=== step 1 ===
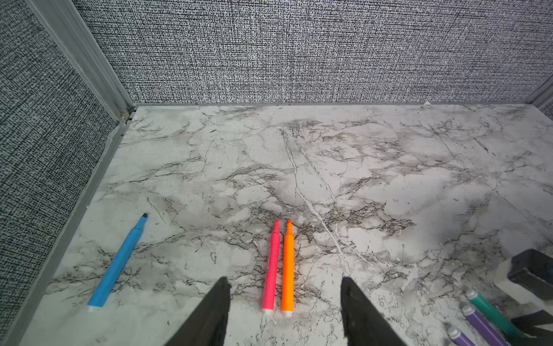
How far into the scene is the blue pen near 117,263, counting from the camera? Approximately 10.3 inches
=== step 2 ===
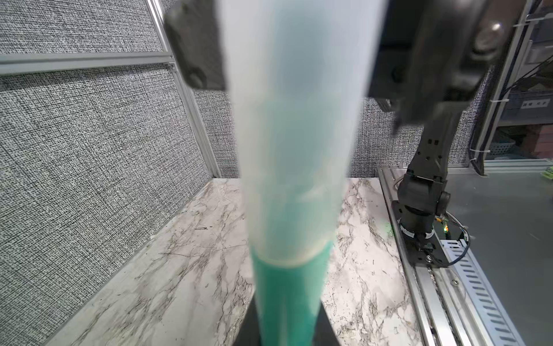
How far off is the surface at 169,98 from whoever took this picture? Approximately 29.4 inches
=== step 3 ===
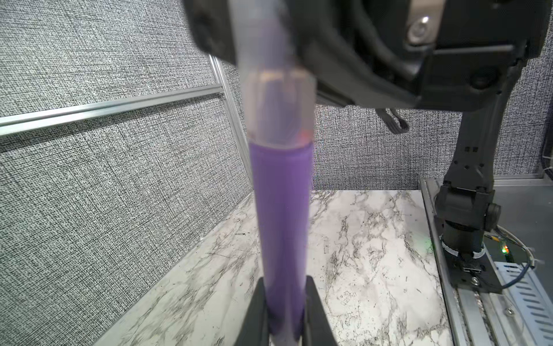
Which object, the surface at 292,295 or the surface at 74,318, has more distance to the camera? The surface at 74,318
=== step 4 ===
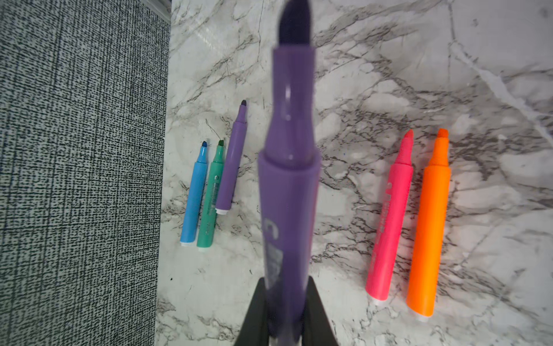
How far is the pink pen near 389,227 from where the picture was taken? Approximately 5.6 inches
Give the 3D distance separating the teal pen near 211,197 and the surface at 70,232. Approximately 8.0 inches
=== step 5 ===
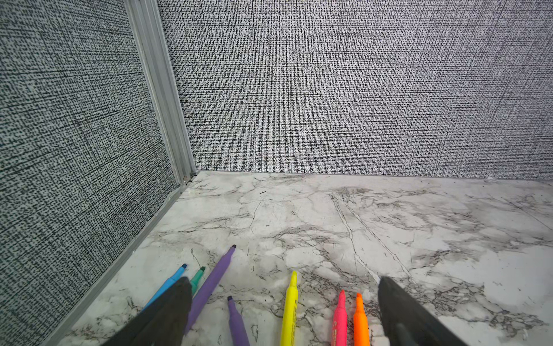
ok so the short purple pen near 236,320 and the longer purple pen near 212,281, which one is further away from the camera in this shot The longer purple pen
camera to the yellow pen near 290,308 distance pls Approximately 8.8 inches
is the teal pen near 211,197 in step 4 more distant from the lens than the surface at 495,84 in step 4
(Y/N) Y
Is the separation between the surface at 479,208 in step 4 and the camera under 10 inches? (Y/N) Y
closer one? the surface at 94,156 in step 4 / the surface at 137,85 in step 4 The surface at 94,156 in step 4
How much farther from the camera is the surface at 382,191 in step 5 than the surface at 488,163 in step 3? 4.4 inches
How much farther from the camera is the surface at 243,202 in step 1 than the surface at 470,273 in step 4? 8.2 inches
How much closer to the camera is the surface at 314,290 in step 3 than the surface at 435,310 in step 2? 10.3 inches
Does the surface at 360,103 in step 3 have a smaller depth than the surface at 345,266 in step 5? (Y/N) Y
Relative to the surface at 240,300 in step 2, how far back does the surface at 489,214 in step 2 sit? Approximately 3.1 inches
